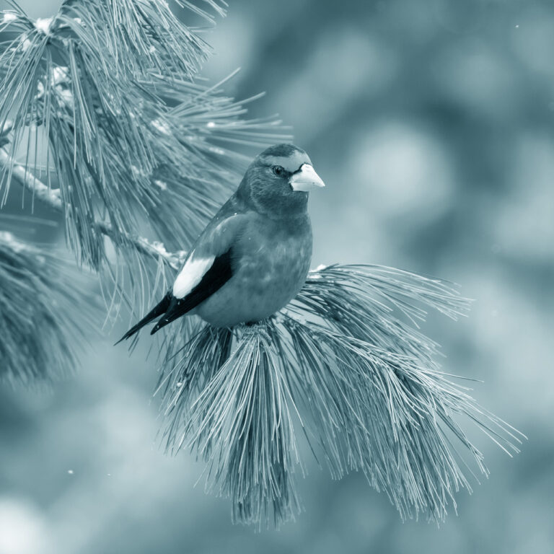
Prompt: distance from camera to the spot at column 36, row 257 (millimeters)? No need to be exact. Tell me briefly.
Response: Somewhere near 995 mm.

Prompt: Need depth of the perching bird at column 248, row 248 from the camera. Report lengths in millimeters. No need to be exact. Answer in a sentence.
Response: The perching bird at column 248, row 248 sits about 801 mm away.

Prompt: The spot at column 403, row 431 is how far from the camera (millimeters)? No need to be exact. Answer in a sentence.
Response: I'd estimate 760 mm.

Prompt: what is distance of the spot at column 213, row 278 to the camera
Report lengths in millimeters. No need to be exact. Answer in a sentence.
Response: The camera is 795 mm from the spot at column 213, row 278.

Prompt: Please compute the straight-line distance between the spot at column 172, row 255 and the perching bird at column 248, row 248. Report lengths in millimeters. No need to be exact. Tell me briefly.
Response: Somewhere around 87 mm.

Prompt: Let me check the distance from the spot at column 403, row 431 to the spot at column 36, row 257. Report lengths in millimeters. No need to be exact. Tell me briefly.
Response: Roughly 377 mm in a straight line.

